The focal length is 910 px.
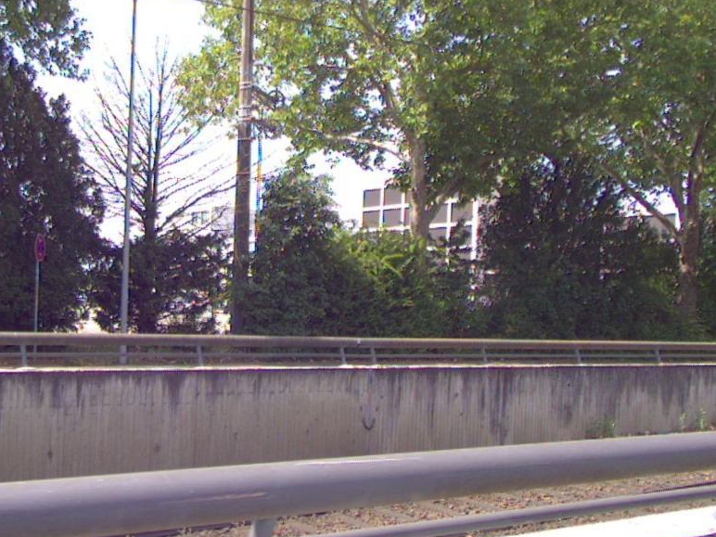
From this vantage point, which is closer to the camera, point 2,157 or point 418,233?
point 2,157

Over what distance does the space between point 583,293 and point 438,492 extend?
2473cm

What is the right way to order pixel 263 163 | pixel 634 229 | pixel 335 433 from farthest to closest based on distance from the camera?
pixel 634 229 > pixel 263 163 > pixel 335 433

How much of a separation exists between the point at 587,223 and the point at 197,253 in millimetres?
15695

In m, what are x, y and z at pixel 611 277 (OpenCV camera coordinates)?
(8.94, 0.40, 35.58)

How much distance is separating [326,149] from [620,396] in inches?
680

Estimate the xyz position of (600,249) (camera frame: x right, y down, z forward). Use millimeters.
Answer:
(8200, -600, 34261)

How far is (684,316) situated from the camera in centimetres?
3916

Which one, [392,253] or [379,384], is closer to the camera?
[379,384]

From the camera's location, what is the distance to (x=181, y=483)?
1059cm

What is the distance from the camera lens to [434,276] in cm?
2954

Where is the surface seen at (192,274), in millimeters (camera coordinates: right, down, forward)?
(-4286, 115, 23381)

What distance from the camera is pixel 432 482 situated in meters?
12.0

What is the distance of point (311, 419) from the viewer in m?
12.5

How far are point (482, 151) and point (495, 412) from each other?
55.8ft

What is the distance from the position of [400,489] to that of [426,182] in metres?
20.6

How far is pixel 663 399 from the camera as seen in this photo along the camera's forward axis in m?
18.3

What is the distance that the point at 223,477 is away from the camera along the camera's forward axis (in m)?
11.0

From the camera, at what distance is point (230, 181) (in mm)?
25371

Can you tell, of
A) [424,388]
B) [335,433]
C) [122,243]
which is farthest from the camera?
[122,243]

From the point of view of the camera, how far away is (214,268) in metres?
24.0

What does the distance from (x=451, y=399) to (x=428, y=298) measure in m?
14.7
